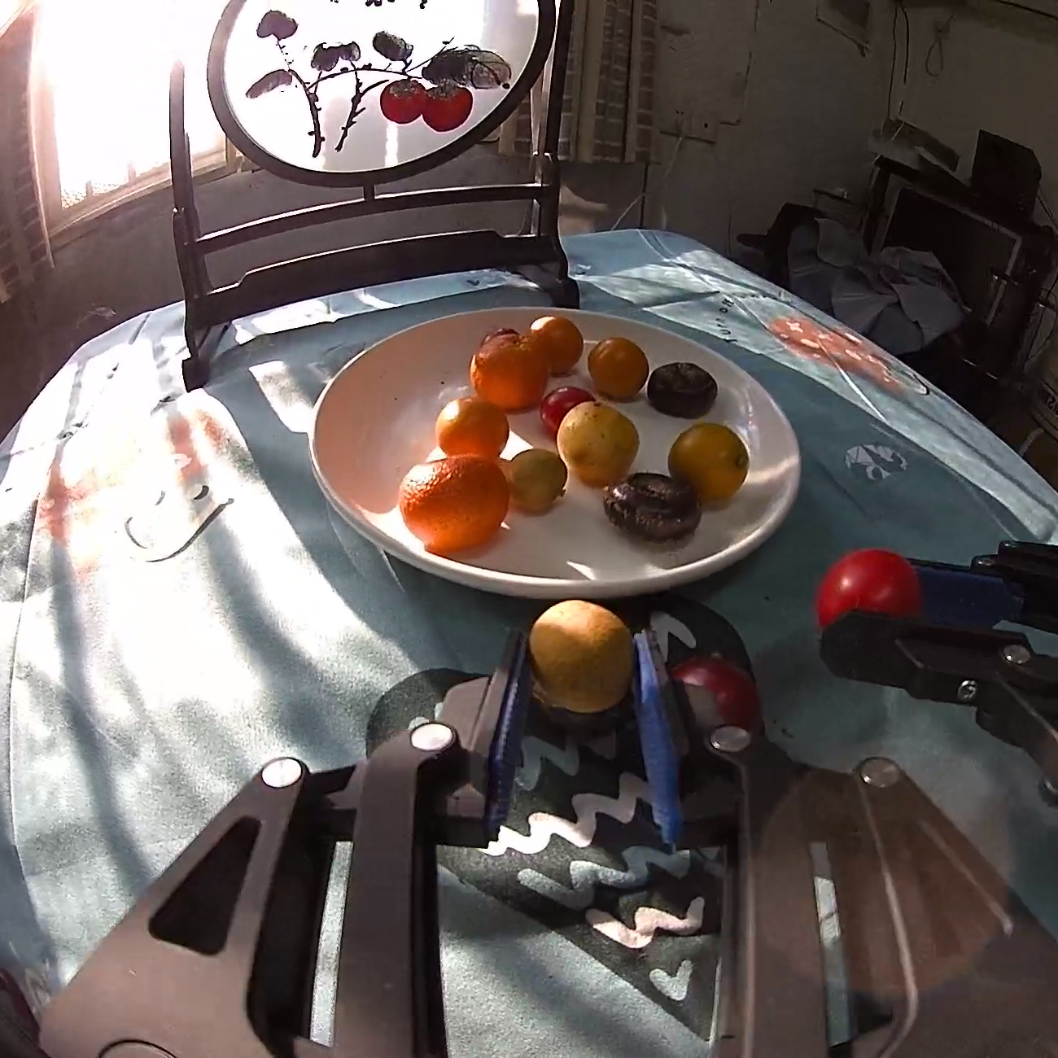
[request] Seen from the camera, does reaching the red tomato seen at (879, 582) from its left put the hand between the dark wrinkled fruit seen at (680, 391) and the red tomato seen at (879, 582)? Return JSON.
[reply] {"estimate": "yes"}
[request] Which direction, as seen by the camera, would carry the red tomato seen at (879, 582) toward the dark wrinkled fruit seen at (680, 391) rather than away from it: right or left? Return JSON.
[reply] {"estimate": "left"}
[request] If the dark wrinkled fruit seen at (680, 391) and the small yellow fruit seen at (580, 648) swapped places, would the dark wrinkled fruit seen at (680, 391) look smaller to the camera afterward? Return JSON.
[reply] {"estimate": "no"}
